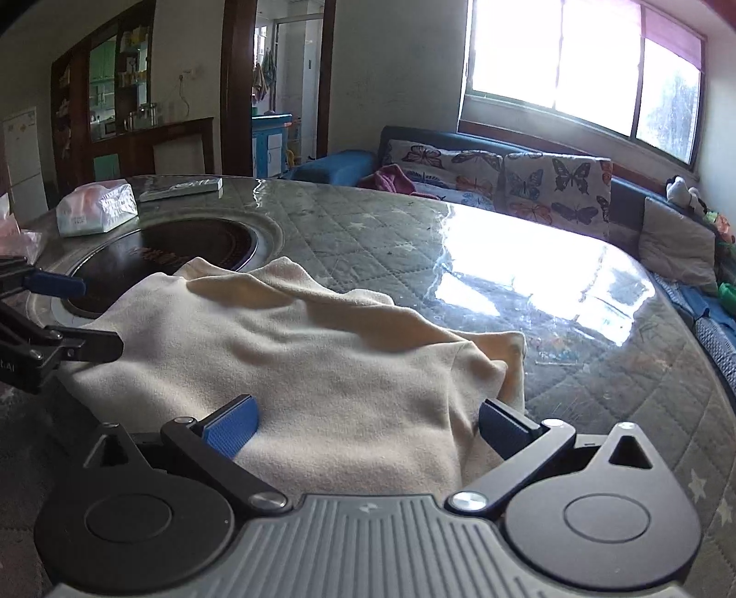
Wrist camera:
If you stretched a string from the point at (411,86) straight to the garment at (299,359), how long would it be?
About 1.98 metres.

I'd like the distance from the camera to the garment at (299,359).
Maybe 0.17 metres.

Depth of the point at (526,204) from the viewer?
It's roughly 1.52 metres from the lens.

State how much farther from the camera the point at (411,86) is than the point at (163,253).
Estimated 1.28 metres.

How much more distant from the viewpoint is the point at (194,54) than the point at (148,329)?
1.52 metres farther.

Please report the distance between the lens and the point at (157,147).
Looks like 2.10 metres.

